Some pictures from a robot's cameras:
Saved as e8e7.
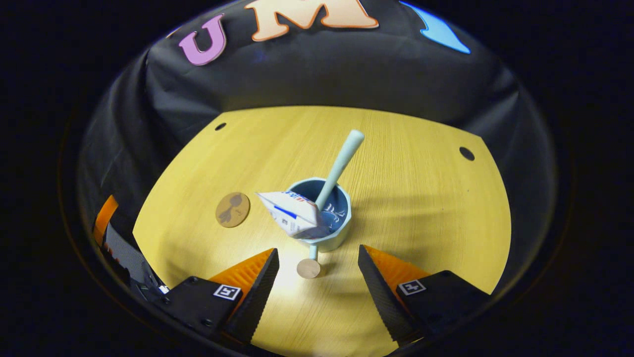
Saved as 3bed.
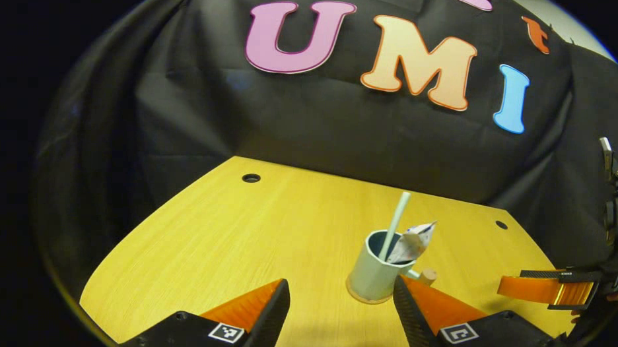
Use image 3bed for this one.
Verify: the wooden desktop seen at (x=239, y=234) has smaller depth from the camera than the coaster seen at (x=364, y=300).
no
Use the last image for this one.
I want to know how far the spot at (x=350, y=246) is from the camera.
0.380 m
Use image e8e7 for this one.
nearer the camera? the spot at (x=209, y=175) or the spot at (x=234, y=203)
the spot at (x=234, y=203)
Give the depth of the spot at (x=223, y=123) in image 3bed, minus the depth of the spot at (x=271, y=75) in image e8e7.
0.207 m
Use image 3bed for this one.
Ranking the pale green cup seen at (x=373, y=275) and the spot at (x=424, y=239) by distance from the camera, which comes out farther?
the pale green cup seen at (x=373, y=275)
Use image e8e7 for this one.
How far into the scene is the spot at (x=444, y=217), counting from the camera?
0.215 m
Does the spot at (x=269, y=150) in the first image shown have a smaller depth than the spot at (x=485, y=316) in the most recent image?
no
